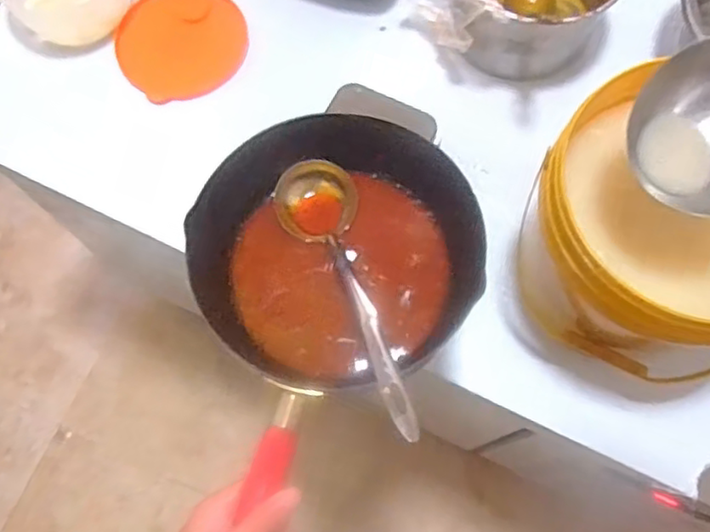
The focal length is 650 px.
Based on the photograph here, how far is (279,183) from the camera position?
55.7 cm

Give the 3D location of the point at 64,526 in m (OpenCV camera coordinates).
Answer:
(-0.604, 0.543, 1.330)

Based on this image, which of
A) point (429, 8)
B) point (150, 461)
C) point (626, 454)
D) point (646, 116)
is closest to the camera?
point (646, 116)

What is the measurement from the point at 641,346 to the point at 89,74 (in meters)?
0.686

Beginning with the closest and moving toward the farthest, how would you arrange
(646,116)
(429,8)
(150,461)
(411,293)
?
(646,116)
(411,293)
(429,8)
(150,461)

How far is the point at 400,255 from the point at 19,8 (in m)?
0.583

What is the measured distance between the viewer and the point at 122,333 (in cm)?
151.1

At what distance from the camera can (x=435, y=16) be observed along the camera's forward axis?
0.751 metres

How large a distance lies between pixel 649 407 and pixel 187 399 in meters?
1.127

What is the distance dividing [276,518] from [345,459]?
102.7 centimetres

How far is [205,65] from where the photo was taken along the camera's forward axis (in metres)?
0.807

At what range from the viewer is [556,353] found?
2.215 ft

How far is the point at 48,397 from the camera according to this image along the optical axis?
1.445 metres

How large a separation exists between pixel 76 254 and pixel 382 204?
1181 mm

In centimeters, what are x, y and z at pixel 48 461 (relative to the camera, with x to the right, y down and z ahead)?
(-64.9, 41.5, 135.8)

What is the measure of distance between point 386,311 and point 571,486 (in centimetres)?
93.8

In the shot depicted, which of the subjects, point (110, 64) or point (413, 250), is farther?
point (110, 64)

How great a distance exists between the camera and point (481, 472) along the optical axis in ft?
4.426

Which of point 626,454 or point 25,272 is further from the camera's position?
point 25,272

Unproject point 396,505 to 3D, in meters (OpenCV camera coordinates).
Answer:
(0.090, 0.518, 1.385)

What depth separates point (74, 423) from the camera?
143.3 centimetres

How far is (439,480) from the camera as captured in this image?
1.371 metres

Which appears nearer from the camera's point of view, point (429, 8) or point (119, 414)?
point (429, 8)
